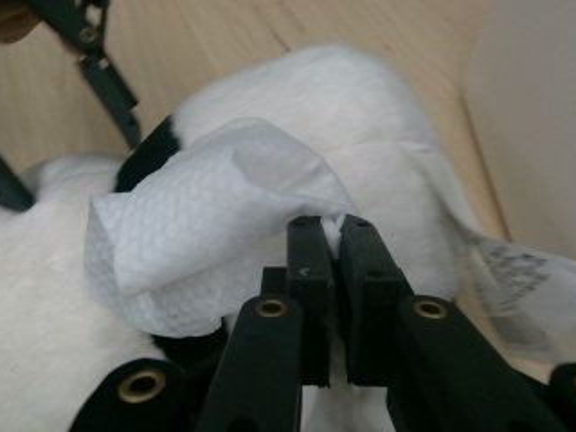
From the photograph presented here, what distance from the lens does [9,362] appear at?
0.13 m

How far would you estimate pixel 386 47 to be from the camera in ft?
1.12

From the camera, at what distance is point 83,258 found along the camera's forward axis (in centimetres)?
13.8

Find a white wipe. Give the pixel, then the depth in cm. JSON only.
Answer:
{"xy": [204, 242], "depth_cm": 9.8}

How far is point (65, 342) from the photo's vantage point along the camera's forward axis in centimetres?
13.4

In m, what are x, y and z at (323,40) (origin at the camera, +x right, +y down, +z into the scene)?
(0.032, -0.159, 0.353)

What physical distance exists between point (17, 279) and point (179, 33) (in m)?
0.30

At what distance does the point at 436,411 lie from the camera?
0.171 ft

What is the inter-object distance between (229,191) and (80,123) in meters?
0.28

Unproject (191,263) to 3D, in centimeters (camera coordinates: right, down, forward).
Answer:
(-2.5, 1.2, 10.0)

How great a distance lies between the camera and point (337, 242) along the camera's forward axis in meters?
0.10

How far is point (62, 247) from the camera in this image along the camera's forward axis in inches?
5.55

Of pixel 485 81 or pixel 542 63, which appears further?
pixel 485 81

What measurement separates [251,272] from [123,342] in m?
0.05

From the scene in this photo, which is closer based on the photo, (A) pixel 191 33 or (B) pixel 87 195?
(B) pixel 87 195

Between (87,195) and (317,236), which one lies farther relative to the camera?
(87,195)

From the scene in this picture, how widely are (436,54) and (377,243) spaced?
306 millimetres

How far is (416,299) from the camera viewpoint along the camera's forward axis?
7.1cm
